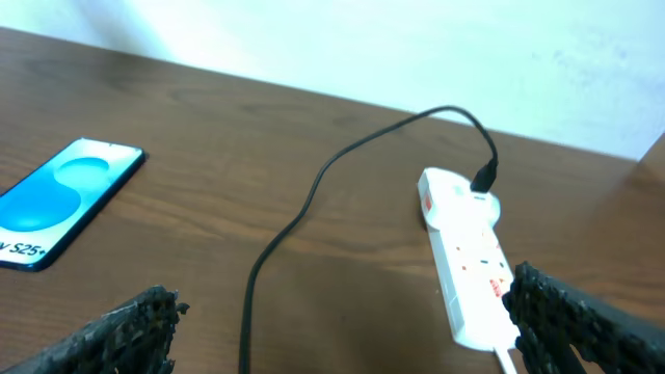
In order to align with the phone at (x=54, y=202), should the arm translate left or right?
left
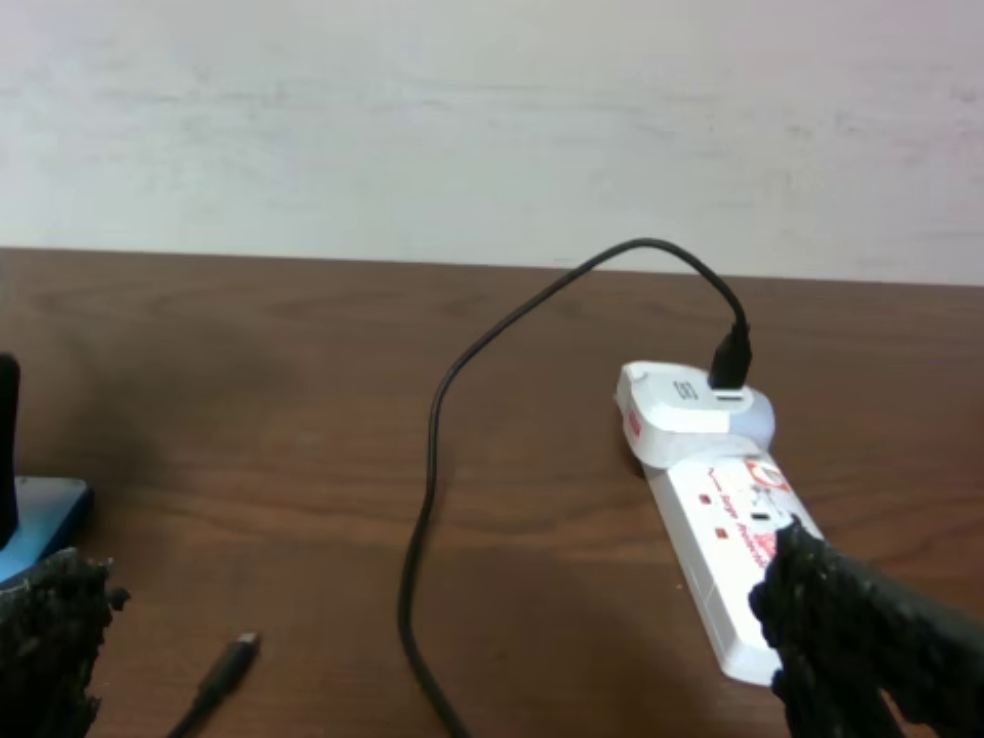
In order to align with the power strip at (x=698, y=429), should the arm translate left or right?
right
